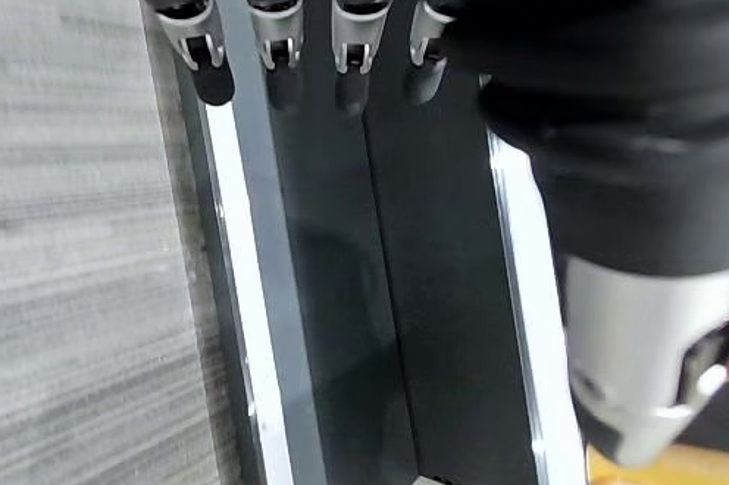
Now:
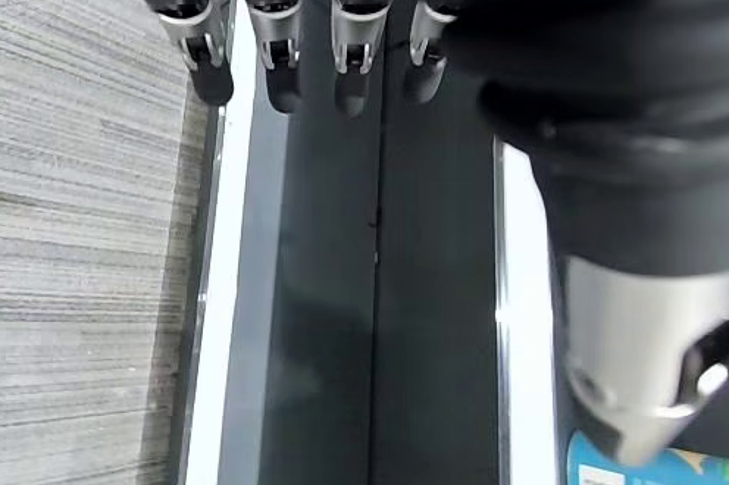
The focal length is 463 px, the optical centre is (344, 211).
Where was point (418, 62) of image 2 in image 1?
on the gripper
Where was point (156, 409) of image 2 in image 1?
[196, 279]
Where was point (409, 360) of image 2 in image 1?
[412, 193]
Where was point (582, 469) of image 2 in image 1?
hidden
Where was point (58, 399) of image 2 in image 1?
[108, 281]
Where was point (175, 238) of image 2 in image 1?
[168, 125]
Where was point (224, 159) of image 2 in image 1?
hidden
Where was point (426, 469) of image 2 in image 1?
[443, 277]
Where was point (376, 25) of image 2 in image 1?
on the gripper
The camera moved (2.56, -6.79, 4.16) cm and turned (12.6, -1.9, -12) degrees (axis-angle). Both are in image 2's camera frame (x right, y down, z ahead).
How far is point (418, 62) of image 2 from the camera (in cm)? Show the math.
In image 1: it moves with the camera, so can't triangulate
Depth by eye ≈ 15.6 cm
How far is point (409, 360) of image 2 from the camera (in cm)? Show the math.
In image 1: (412, 193)
Lens distortion: small
Corrected for the turn = (412, 193) rotated by (-12.6, 1.9, 12) degrees = (421, 312)
Shift in y = 312 − 360 = -48 px
Pixels from centre = 312 − 211 = 101 px
Depth = (focal length × move down − pixels from centre × move ahead) ÷ shift = (463 × (-6.79) − 101 × 4.16) ÷ (-48) = (-3143.77 − 420.16) ÷ (-48) = -3563.93 ÷ (-48) = 74.2 cm
